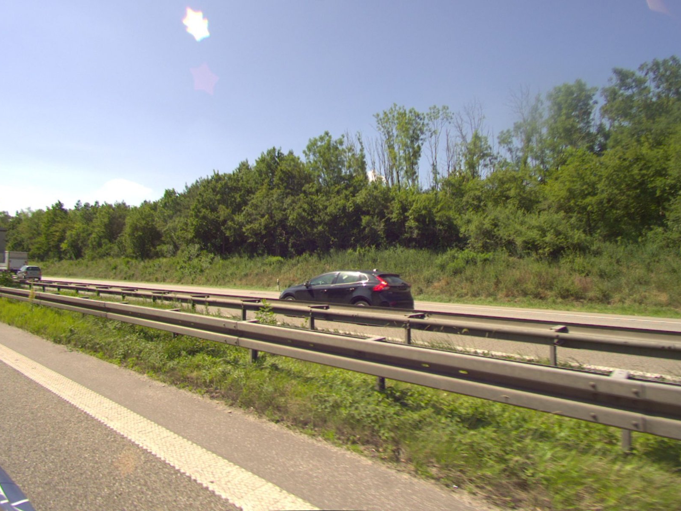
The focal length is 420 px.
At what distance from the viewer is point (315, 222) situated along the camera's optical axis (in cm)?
3936

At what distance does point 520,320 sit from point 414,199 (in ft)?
92.9

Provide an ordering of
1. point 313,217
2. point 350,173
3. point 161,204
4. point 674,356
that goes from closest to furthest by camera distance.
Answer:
point 674,356 < point 313,217 < point 350,173 < point 161,204

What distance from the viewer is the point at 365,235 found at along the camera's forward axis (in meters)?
39.4

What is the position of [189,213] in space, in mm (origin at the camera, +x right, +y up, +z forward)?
(-22440, 6099, 62066)

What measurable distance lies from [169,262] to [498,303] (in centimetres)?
5410

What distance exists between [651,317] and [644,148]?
12.2 meters

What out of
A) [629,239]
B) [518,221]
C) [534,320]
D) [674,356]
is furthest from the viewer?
[518,221]

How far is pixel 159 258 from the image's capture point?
2343 inches

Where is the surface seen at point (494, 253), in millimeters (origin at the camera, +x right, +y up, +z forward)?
(10825, 165, 30548)

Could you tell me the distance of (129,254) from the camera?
66.7 meters

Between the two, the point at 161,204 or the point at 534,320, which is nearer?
the point at 534,320

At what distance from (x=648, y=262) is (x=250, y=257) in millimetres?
35503

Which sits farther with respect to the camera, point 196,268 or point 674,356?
point 196,268

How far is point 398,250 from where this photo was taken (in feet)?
117

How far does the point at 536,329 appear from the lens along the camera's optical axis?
5.67 meters

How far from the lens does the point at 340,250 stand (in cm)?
3985

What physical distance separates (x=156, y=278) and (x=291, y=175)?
21041 millimetres

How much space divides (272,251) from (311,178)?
33.0 ft

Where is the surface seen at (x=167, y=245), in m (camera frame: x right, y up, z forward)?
(-24.63, 1.45, 59.17)

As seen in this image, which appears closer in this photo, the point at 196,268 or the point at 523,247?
the point at 523,247

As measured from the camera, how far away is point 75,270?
245 ft

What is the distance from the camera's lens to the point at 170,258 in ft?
189
